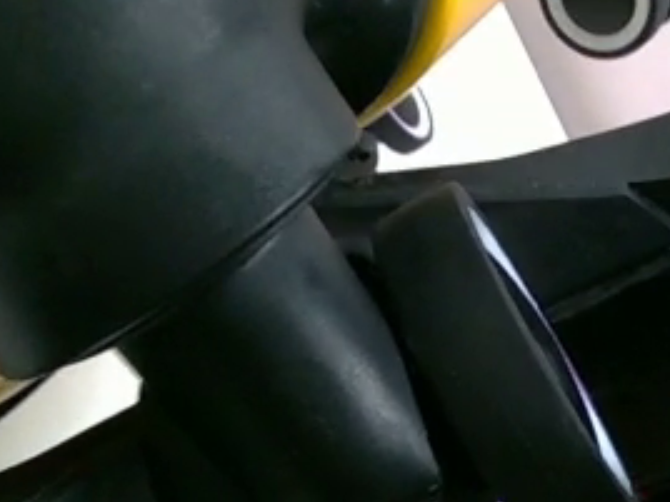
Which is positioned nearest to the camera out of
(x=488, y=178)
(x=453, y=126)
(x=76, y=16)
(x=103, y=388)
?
(x=76, y=16)

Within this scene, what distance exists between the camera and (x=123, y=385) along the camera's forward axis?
368 millimetres

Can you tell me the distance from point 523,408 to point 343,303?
0.025 m

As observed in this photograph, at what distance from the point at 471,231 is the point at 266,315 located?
28 mm

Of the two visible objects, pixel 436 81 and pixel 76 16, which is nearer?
pixel 76 16

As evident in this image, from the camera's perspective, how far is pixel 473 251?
0.113 meters

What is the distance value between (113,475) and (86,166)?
4.2 cm

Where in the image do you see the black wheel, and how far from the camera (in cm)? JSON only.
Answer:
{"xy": [493, 378], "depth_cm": 11.1}

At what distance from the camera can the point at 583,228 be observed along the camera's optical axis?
17.1 cm

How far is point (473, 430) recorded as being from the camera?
11.1 centimetres

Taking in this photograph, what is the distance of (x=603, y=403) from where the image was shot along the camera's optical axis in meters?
0.193

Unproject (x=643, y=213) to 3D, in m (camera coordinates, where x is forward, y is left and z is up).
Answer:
(0.168, -0.055, 0.007)

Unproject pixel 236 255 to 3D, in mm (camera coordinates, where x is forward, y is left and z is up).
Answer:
(95, 9, -1)

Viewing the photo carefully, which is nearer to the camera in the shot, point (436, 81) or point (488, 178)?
point (488, 178)

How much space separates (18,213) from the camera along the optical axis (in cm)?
8.9

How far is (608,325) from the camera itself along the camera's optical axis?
19.7cm

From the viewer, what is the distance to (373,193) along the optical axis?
0.525 ft

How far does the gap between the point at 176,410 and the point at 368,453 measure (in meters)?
0.021
